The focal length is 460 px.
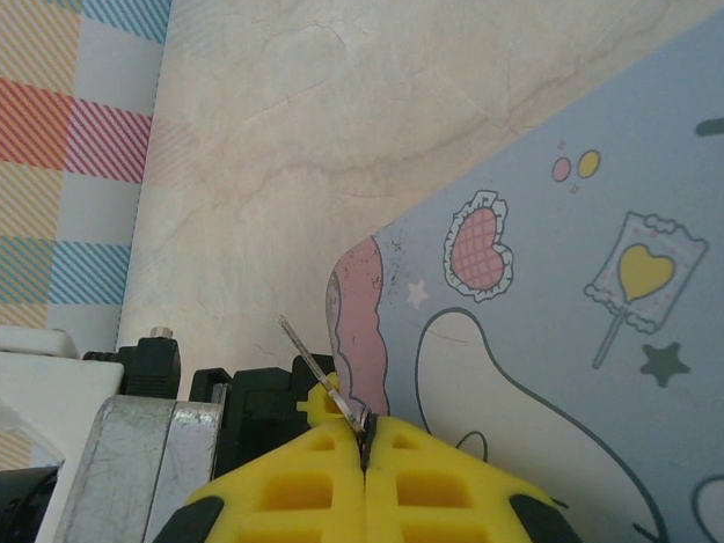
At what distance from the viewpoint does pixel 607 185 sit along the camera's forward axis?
6.8 centimetres

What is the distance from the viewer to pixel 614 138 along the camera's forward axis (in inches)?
2.66

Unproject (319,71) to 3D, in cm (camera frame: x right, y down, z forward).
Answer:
(-2.5, -11.6, 26.3)

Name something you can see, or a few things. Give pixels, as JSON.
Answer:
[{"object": "thin silvery strip", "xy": [316, 366]}]

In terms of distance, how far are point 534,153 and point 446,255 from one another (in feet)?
0.081

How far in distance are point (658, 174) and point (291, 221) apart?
230 millimetres

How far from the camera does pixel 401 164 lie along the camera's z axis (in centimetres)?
20.7

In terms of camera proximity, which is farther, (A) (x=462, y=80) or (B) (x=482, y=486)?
(A) (x=462, y=80)

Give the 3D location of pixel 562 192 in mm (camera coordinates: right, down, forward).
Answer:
(32, -13, 73)

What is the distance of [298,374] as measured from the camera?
6.07 inches

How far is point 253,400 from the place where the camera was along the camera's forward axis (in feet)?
0.492

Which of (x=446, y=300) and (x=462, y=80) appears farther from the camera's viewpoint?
(x=462, y=80)

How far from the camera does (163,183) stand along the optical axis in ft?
1.556

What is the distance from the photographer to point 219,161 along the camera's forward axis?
0.364 m

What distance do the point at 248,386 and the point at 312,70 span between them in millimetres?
196

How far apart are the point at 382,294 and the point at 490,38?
0.126 metres

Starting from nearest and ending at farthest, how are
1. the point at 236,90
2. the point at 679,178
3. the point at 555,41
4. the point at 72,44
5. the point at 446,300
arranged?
the point at 679,178 → the point at 446,300 → the point at 555,41 → the point at 236,90 → the point at 72,44

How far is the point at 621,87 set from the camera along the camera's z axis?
0.068 m
